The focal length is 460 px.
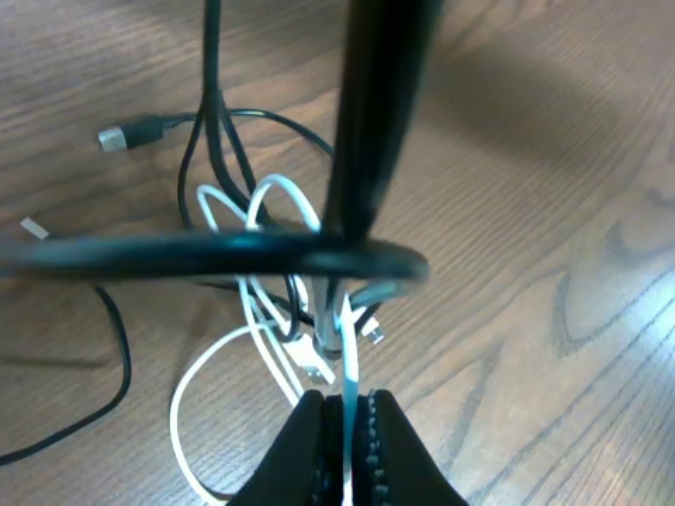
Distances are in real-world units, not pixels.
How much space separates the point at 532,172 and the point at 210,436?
0.29 meters

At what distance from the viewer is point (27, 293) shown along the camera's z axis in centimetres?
22.3

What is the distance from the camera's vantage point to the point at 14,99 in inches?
9.70

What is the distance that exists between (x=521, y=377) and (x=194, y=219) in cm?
22.5

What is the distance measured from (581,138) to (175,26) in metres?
0.32

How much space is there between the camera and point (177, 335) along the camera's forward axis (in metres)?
0.24

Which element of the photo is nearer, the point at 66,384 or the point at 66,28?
the point at 66,384

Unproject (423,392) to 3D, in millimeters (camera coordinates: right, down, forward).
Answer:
(52, 83, 270)

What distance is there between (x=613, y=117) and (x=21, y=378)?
465mm

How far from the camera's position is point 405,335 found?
0.28 m

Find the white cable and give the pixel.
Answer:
(265, 294)

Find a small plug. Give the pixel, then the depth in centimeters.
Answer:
(120,137), 25.7 centimeters

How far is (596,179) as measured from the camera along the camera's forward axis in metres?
0.36

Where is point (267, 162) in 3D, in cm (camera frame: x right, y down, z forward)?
(-4.2, -5.5, 28.1)

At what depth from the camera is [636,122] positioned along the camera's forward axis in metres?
0.40

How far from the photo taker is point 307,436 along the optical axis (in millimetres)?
72

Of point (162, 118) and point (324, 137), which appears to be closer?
point (162, 118)

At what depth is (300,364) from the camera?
0.25 metres

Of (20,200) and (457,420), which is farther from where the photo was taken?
(457,420)
